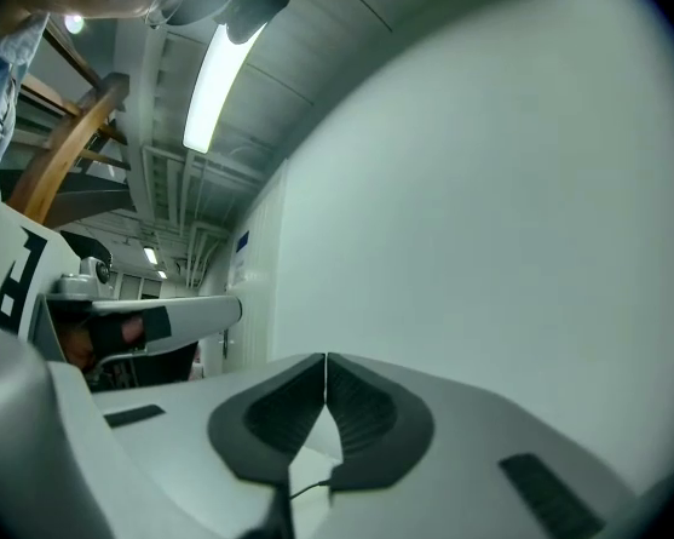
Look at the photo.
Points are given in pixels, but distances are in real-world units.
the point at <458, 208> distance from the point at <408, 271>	15.8 cm
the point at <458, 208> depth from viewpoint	30.6 cm
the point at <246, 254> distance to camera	115.0 cm
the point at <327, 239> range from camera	57.3 cm
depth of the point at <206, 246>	216.2 cm
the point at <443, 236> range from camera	32.2 cm
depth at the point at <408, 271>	36.5 cm
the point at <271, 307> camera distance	75.3 cm
